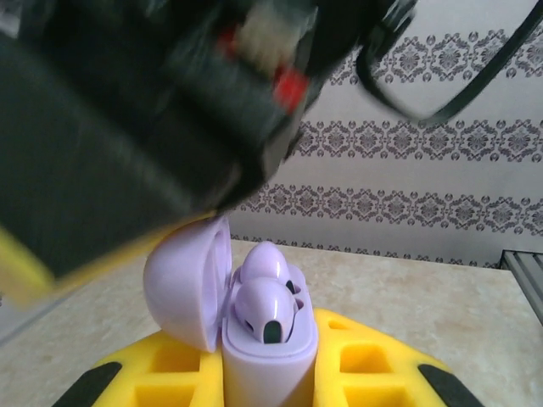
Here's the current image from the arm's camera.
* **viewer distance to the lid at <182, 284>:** 64 millimetres
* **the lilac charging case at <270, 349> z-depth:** 65 millimetres
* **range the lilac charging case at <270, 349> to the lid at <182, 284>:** 21 millimetres
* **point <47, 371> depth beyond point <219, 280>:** 342 millimetres
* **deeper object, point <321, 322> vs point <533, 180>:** point <533, 180>
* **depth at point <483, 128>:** 549 millimetres
